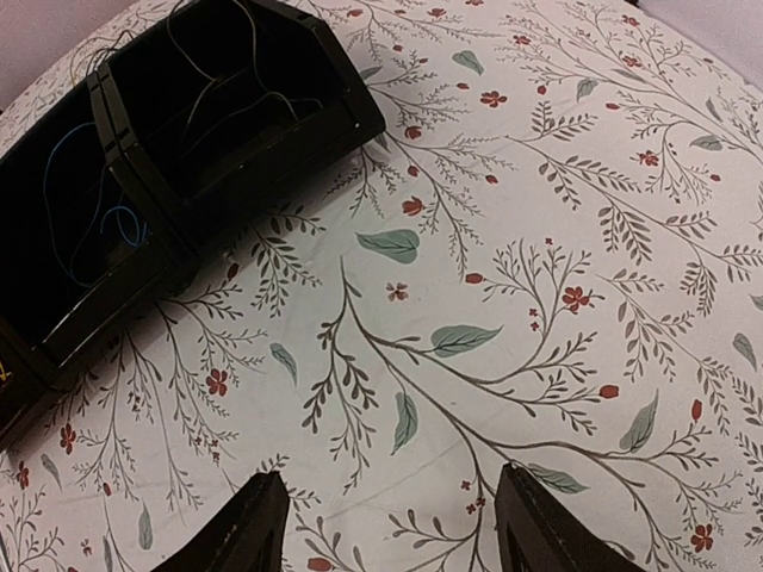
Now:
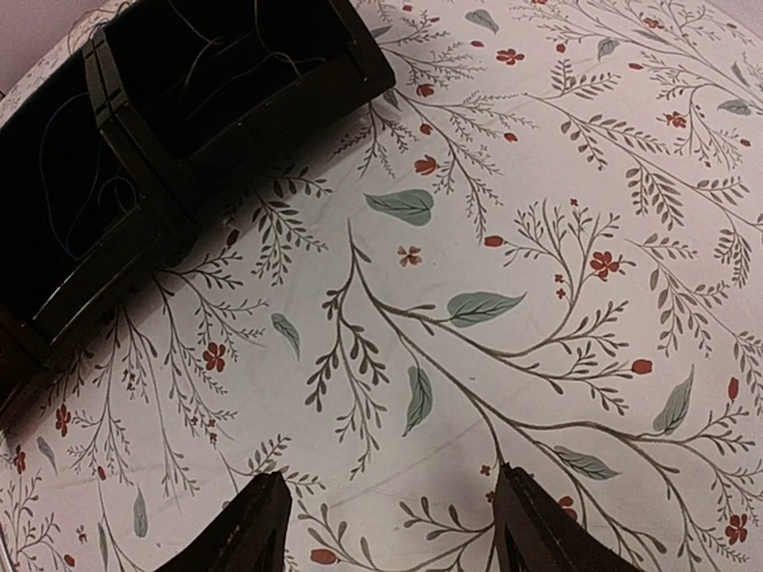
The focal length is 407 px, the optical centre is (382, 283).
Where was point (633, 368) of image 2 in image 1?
[601, 393]
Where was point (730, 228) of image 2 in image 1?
[696, 261]
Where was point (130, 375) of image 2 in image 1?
[135, 398]
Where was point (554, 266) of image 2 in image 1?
[529, 301]
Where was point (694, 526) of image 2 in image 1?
[660, 535]
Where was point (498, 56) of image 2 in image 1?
[482, 98]
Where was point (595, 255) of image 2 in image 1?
[567, 290]
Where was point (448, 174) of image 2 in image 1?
[433, 215]
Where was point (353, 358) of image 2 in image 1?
[345, 384]
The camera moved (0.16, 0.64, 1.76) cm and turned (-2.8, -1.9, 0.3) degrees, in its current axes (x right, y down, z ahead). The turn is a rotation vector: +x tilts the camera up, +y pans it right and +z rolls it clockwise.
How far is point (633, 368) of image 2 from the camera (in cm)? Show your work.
Same point in image 1: (601, 393)
Lens distortion: too large to triangulate
Estimated depth ~ 14.3 cm
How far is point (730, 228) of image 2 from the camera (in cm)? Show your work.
Same point in image 1: (696, 261)
Lens distortion: too large to triangulate
Estimated depth ~ 15.2 cm
